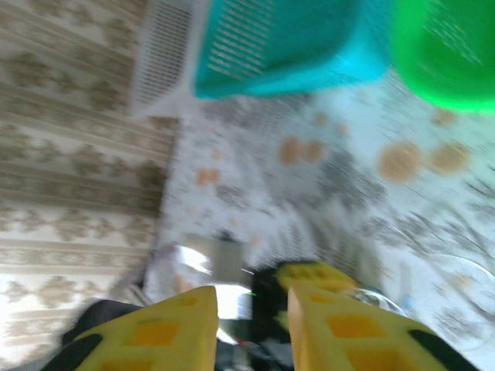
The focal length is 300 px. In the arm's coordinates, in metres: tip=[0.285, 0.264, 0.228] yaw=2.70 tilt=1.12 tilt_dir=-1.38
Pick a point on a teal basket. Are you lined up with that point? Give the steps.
Teal basket: pixel (286, 46)
Where the gripper would land if it went straight down: (474, 298)
Gap right in the image ~ -0.141 m
Gap up in the image ~ 0.344 m
Image right, in the arm's axes = (cos(yaw), sin(yaw)) = (cos(2.70), sin(2.70)) = (-0.904, 0.427)
Image up, in the arm's axes = (-sin(yaw), cos(yaw)) = (-0.427, -0.904)
Move = gap right * image right + gap up * image up = -0.141 * (-0.904, 0.427) + 0.344 * (-0.427, -0.904) = (-0.019, -0.371) m
New position = tip + move = (0.285, 0.264) + (-0.019, -0.371) = (0.266, -0.107) m
Distance to move = sqrt((-0.019)**2 + (-0.371)**2) = 0.371 m
Lined up (within 0.02 m)? 0.371 >= 0.02, so no
